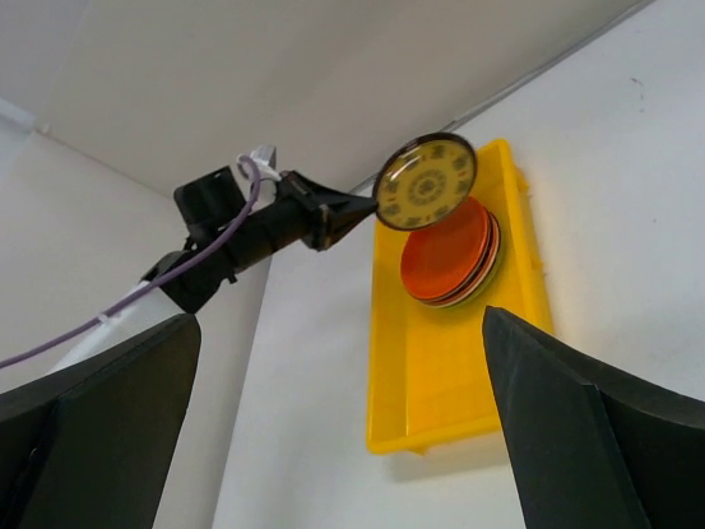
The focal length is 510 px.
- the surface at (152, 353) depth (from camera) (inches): 4.6
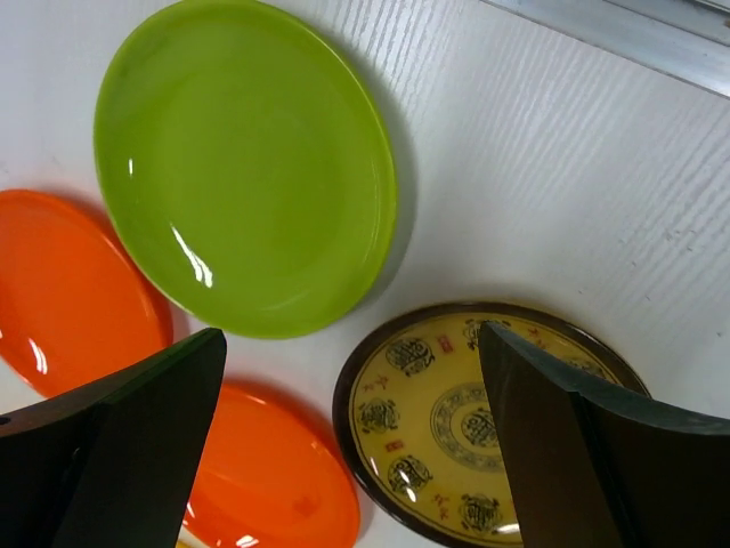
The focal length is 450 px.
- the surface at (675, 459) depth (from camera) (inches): 2.1
